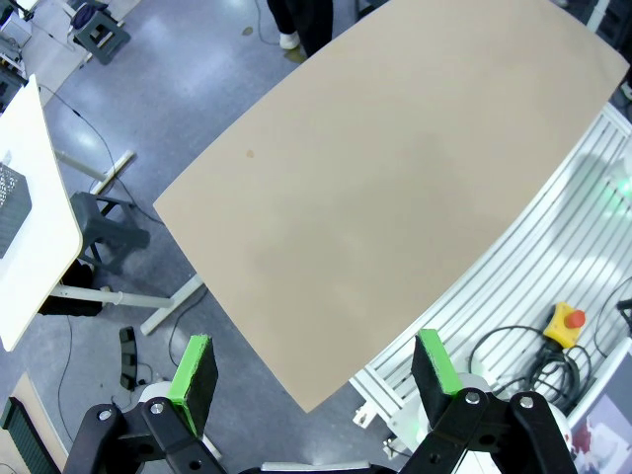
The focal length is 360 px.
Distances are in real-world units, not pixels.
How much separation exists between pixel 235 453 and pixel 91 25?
2.990 meters

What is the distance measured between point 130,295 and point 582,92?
1.743 meters

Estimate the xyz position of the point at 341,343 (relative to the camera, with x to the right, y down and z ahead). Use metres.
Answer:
(0.050, 0.185, 0.649)

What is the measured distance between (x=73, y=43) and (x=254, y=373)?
121.98 inches

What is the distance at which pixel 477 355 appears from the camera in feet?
2.314

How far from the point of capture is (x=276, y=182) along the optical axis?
0.749m

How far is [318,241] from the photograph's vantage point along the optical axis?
701mm

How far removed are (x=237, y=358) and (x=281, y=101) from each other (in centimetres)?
125.4

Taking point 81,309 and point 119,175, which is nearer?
point 81,309

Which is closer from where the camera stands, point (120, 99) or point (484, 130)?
point (484, 130)

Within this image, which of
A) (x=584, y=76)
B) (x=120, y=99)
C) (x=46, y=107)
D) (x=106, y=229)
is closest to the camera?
(x=584, y=76)

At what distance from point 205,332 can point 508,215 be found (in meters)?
1.494

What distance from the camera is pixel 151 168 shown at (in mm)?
1957

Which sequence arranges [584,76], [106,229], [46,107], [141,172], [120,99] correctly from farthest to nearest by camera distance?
[46,107]
[120,99]
[141,172]
[106,229]
[584,76]

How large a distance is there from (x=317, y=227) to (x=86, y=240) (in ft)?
4.512

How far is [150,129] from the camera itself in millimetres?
2023

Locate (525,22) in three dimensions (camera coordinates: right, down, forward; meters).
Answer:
(0.555, -0.581, 0.693)

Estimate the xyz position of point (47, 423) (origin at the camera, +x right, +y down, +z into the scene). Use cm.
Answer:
(-184.9, 124.6, 176.0)

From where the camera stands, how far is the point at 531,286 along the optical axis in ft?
2.324

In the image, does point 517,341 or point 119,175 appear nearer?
point 517,341

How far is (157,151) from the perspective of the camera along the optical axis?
197.1cm

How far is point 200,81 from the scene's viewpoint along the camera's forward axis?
200.7 cm

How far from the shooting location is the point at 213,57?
79.75 inches
